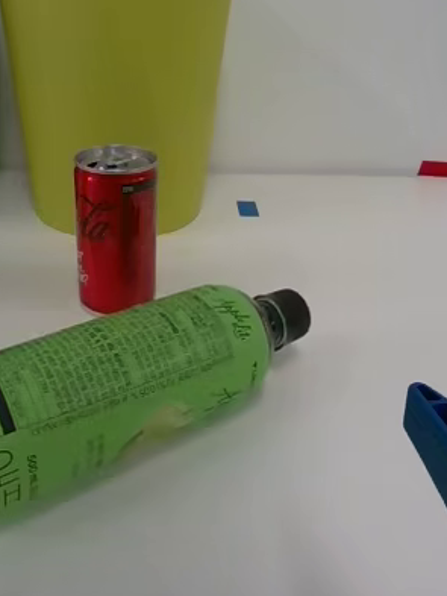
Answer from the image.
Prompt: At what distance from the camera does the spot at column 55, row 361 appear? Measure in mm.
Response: Depth: 252 mm.

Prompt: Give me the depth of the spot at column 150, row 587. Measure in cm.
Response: The camera is 24.0 cm from the spot at column 150, row 587.

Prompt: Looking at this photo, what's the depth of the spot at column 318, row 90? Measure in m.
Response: Estimated at 0.630 m.

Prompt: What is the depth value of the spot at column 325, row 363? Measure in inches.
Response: Approximately 14.6 in.

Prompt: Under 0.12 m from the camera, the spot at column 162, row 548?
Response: No.

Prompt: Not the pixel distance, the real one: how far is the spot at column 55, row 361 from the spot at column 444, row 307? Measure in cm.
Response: Best guess: 29.8 cm.

